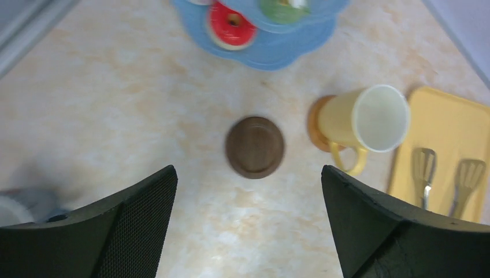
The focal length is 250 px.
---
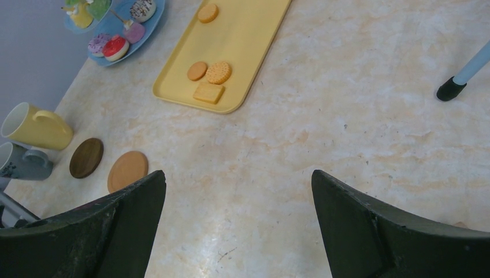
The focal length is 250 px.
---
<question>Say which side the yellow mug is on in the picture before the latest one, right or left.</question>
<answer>right</answer>
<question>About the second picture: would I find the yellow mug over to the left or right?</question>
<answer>left</answer>
